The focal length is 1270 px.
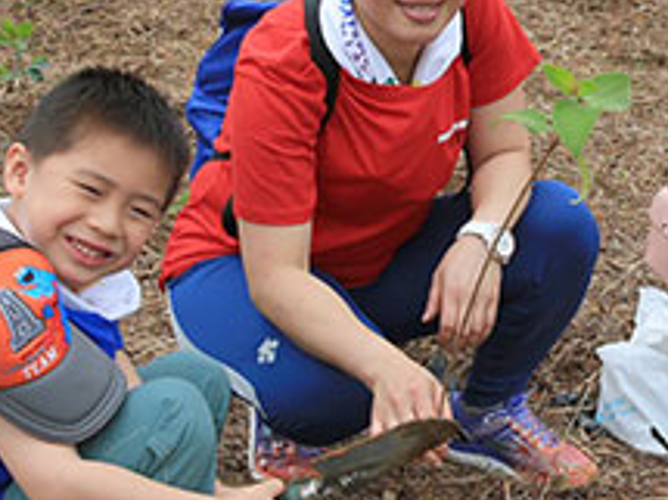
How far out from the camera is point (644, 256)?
11.0ft

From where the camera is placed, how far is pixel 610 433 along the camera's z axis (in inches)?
107

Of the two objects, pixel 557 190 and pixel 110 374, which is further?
pixel 557 190

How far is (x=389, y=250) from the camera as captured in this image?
2520mm

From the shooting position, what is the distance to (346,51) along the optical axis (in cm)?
216

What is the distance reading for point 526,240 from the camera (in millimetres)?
2392

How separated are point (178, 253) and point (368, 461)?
2.23ft

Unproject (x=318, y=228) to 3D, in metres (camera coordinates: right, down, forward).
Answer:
(-0.03, -0.04, 2.41)

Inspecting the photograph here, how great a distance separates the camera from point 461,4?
2194mm

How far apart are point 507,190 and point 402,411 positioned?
1.73 ft

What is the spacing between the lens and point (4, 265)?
181 centimetres

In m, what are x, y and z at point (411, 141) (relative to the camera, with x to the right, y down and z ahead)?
(0.14, -0.20, 2.30)

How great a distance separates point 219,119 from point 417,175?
0.46 metres

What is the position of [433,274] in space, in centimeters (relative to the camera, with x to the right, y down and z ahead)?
(19, 5, 249)

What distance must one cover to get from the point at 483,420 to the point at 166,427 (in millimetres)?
880

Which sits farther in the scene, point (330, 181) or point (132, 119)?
point (330, 181)

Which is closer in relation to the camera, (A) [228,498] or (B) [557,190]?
(A) [228,498]

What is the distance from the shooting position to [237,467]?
269cm

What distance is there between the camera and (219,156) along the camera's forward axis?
2484 mm

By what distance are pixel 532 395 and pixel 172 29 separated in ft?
9.55

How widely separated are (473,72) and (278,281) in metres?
0.55
